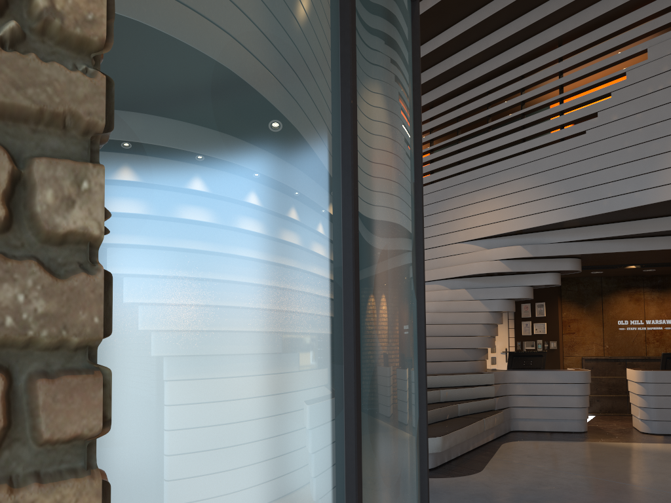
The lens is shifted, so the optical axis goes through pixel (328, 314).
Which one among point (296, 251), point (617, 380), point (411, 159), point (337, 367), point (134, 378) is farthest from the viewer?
point (617, 380)

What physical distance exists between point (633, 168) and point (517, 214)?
1629mm

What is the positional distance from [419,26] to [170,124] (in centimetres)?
120

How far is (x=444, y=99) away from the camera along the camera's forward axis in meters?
9.21

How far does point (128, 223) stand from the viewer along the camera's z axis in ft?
2.66

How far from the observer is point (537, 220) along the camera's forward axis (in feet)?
25.3

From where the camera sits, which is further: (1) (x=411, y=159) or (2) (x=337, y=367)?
(1) (x=411, y=159)

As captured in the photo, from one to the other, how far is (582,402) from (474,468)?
126 inches

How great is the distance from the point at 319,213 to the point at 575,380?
8.33m

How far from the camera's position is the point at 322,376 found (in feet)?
3.56

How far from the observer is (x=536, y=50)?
7.69 meters

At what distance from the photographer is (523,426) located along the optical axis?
28.5 feet

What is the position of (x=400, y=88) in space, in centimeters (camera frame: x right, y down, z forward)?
(19, -59, 150)

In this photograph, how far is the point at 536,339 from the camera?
434 inches

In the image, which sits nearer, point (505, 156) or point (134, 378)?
point (134, 378)

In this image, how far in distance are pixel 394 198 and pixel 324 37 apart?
0.42 meters

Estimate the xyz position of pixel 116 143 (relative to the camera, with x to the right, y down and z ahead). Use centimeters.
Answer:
(-30, -24, 80)

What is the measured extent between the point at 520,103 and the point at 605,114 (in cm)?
144

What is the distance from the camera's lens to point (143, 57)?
32.9 inches

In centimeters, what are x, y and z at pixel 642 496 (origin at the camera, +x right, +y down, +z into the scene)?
(271, 157, 499)

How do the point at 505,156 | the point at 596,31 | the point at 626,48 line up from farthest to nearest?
the point at 626,48
the point at 505,156
the point at 596,31

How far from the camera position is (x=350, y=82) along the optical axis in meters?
1.16

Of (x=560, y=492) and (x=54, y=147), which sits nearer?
(x=54, y=147)
